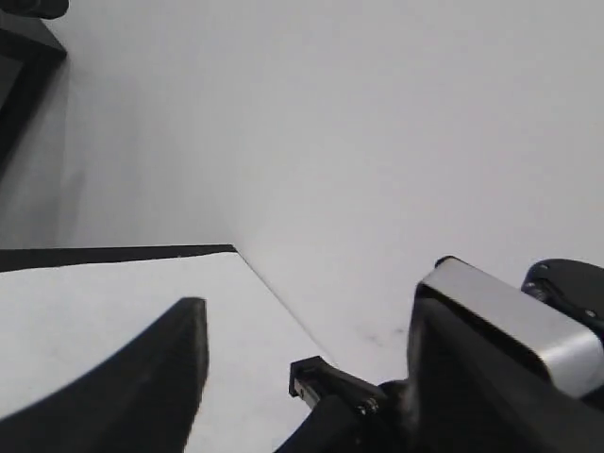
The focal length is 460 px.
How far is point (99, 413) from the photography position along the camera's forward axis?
0.221 feet

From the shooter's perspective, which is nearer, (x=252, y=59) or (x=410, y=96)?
(x=410, y=96)

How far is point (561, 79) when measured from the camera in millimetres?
621

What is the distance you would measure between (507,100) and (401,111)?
0.154 m

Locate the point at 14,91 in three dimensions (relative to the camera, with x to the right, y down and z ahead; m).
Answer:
(-0.712, -0.285, 1.162)

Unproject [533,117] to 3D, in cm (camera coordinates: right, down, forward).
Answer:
(31.5, -12.1, 64.1)

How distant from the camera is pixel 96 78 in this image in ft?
3.689

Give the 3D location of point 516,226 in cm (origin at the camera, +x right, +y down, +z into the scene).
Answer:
(30.1, 2.8, 66.0)

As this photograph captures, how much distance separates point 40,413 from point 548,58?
0.707m

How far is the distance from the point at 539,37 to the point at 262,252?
0.585 metres

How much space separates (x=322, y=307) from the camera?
854 millimetres

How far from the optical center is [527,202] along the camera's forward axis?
651 mm

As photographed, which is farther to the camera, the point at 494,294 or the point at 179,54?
the point at 179,54

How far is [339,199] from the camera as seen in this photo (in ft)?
2.676

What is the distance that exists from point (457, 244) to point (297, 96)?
37.8 cm

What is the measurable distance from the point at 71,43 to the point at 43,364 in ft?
3.035

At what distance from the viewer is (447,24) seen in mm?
692

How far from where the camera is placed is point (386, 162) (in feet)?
2.501

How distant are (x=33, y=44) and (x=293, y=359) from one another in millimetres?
942

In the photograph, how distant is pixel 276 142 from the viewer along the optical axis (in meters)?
0.877

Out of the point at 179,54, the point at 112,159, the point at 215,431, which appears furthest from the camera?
the point at 112,159

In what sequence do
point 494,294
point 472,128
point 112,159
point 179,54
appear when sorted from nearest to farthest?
point 494,294, point 472,128, point 179,54, point 112,159
